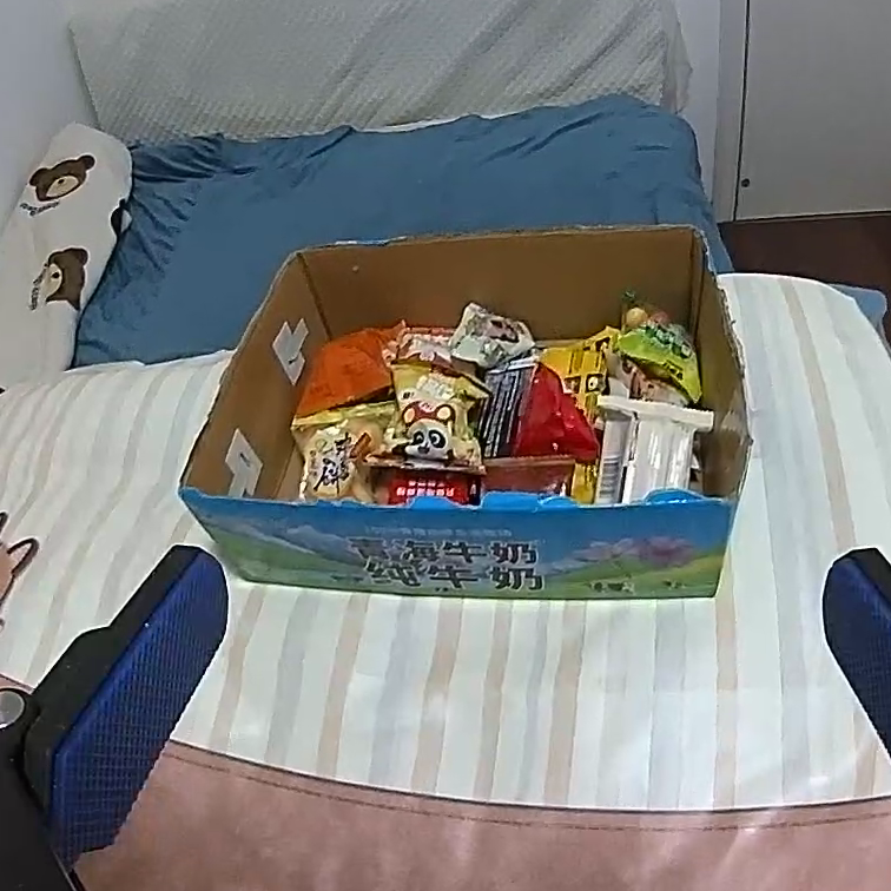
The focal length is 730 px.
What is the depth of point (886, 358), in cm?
55.4
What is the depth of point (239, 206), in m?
1.529
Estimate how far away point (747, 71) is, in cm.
179.9
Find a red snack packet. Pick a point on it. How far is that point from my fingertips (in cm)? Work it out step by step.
Where the fingertips would meet: pixel (527, 542), depth ≈ 12.9 cm
Red snack packet: pixel (550, 429), depth ≈ 47.2 cm
Forward = object depth − fingertip depth = 47.2 − 12.9 = 34.3 cm
Right of the fingertips ≈ 1.8 cm
Down from the fingertips ≈ 2.0 cm
Straight-line distance = √(forward² + right² + down²) = √(34.3² + 1.8² + 2.0²) = 34.4 cm
